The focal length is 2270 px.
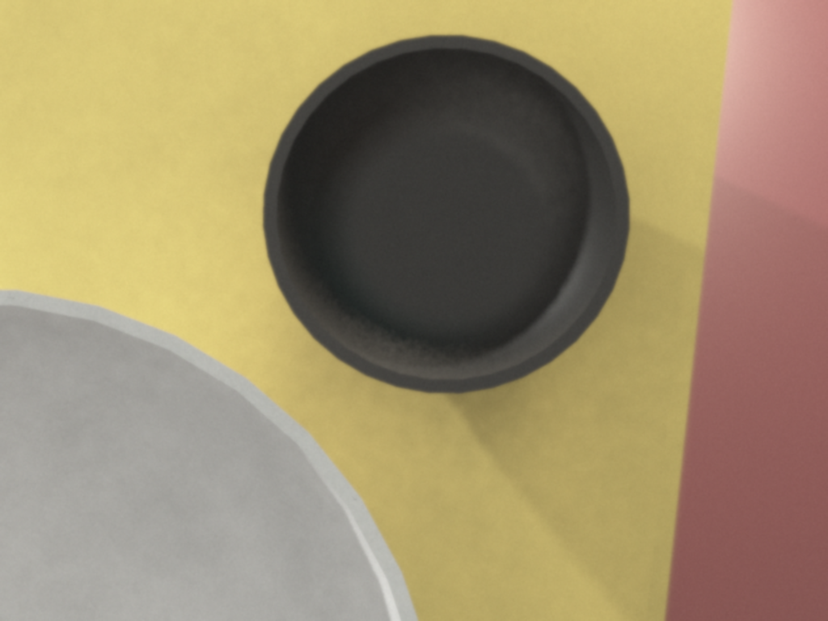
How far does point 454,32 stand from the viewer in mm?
507

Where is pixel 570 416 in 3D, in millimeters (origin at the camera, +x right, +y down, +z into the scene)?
(34, 23, 492)

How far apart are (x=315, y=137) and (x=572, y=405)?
0.080 metres

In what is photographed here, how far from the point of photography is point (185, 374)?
0.436 meters

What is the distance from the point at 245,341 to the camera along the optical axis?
0.495 meters

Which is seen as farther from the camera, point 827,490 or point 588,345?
point 827,490

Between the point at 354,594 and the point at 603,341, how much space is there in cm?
8.8

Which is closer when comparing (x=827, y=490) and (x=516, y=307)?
(x=516, y=307)

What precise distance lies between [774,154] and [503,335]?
1.628ft

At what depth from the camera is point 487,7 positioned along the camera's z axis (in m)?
0.508

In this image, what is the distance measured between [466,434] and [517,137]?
0.066 metres

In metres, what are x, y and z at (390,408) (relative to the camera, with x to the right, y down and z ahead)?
(-0.005, 0.021, 0.492)

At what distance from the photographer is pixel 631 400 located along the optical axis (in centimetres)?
49.3

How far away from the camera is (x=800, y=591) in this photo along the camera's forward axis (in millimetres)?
927

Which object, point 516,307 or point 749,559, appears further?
point 749,559

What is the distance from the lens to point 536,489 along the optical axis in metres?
0.489

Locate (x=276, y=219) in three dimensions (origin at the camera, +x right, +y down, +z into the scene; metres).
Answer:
(-0.029, -0.019, 0.477)

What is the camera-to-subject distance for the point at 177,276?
1.632ft

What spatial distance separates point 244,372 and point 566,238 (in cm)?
7.6

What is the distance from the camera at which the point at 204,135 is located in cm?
50.3

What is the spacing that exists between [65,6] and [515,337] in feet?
0.415
